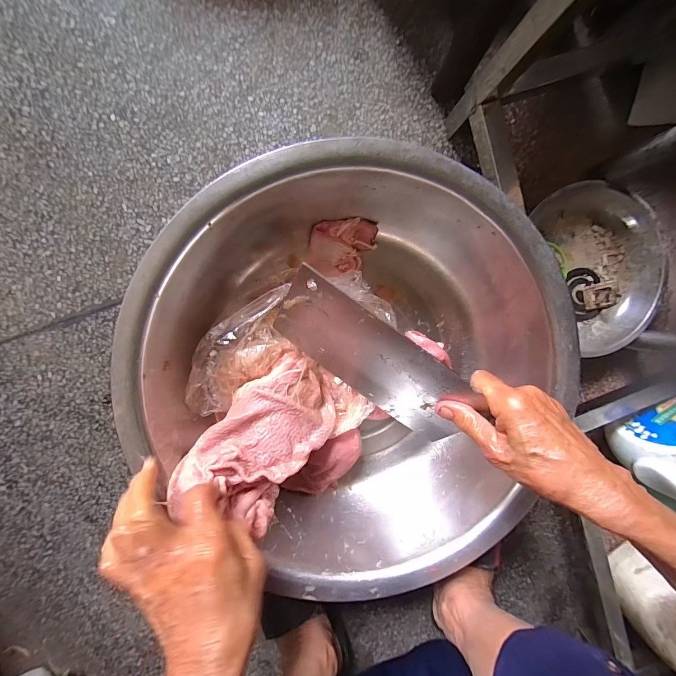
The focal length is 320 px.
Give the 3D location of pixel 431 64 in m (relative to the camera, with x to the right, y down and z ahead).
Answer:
(0.114, -0.333, 0.393)

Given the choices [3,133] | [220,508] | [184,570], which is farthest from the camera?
[3,133]

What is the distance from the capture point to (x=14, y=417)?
395 mm

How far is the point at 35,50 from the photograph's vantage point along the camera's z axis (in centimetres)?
35.4

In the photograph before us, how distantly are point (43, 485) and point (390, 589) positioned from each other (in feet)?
1.44

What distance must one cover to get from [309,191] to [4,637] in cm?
70.0

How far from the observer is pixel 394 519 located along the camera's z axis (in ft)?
1.29

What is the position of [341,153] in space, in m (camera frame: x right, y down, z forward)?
(0.003, -0.158, 0.277)

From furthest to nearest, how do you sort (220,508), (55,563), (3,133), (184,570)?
(55,563)
(3,133)
(220,508)
(184,570)

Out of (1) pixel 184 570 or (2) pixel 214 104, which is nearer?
(1) pixel 184 570

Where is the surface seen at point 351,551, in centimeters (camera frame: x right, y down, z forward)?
(1.5, 24.0, 36.2)

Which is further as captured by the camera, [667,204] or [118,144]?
[667,204]

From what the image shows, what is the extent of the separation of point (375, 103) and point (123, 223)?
0.34 m

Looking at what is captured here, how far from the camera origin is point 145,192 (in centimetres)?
37.8

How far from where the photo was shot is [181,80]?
36.8 cm

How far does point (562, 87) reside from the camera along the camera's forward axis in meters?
0.41

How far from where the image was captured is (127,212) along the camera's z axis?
0.38 metres

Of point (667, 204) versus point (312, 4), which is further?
point (667, 204)

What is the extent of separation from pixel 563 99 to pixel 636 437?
0.44 m

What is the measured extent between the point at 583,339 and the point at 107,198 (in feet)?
2.10

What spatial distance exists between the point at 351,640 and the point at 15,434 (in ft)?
1.79

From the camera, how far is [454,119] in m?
0.39

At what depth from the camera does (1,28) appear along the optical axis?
0.35m
